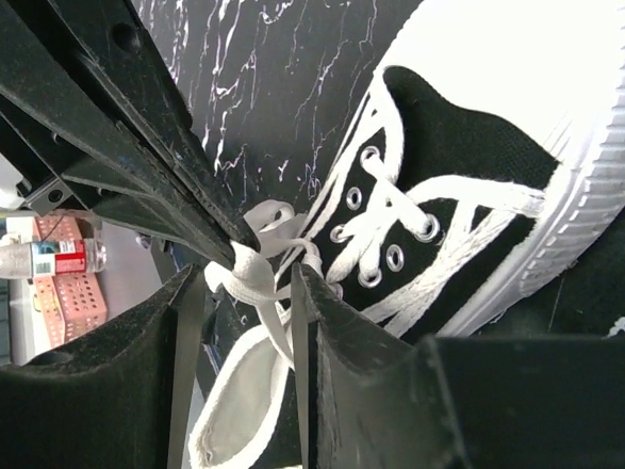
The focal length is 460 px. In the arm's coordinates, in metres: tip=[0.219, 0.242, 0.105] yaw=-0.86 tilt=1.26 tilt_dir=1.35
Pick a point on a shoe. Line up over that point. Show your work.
Shoe: pixel (511, 125)
Spot straight below the gripper: (244, 272)
Error right in the picture ≈ 0.059 m
Error up in the picture ≈ 0.041 m
Picture right, in the arm's axes = (cos(yaw), sin(yaw)) = (cos(-0.86), sin(-0.86)) = (0.652, -0.758)
Picture up, in the arm's axes = (-sin(yaw), cos(yaw)) = (0.758, 0.652)
Move = error right * picture right + error up * picture up = 0.059 * (0.652, -0.758) + 0.041 * (0.758, 0.652) = (0.070, -0.018) m
Goal = tip + move = (0.219, 0.242) + (0.070, -0.018) = (0.289, 0.224) m
Length of the move = sqrt(0.070^2 + (-0.018)^2) = 0.072 m
Lined up to begin with (within 0.02 m)? 0.072 >= 0.02, so no
